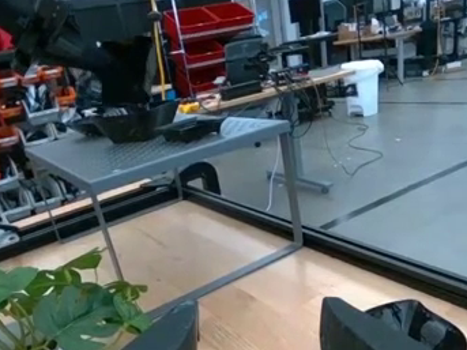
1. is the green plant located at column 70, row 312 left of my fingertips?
Yes
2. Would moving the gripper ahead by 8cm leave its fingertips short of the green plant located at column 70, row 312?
Yes
